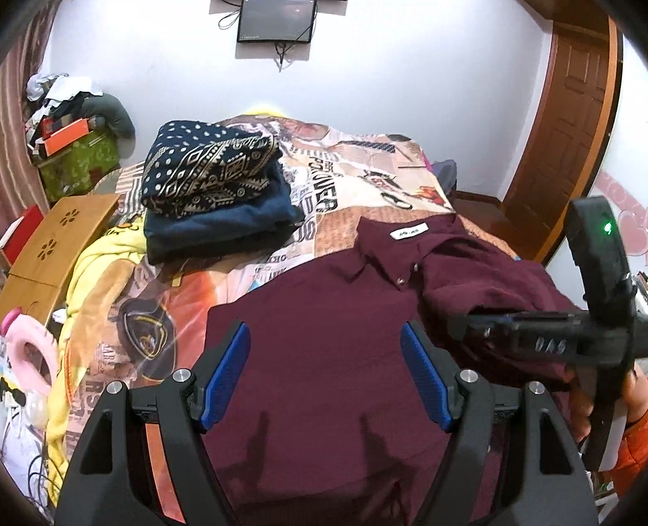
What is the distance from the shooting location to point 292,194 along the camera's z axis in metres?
0.503

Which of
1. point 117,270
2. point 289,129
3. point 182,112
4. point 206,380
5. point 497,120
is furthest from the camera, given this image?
point 497,120

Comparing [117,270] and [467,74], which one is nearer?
[117,270]

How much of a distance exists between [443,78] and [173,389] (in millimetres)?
1883

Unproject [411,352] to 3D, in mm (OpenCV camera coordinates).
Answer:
(37, 38, 98)

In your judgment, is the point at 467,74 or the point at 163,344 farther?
the point at 467,74

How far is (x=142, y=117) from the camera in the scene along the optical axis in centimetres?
105.8

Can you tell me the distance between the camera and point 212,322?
0.965ft

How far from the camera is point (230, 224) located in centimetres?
34.3

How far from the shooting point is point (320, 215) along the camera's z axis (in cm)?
43.9

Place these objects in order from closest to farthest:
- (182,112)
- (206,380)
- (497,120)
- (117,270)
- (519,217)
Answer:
1. (206,380)
2. (117,270)
3. (182,112)
4. (497,120)
5. (519,217)

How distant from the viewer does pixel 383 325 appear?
0.267m

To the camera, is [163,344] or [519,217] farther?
[519,217]

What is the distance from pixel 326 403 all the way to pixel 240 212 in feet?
0.886

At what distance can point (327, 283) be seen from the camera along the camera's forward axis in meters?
0.322

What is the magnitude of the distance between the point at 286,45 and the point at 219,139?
1141 mm

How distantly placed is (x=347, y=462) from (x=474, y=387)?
5.80 inches

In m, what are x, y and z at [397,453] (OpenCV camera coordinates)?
(0.057, 0.150, 0.152)

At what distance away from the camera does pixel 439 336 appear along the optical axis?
23.6cm

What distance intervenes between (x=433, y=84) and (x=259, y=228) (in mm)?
1620

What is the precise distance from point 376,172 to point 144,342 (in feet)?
2.315

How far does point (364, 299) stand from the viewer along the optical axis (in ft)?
0.981

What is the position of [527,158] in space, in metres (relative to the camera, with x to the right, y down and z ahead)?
(1.734, -0.884, 1.512)
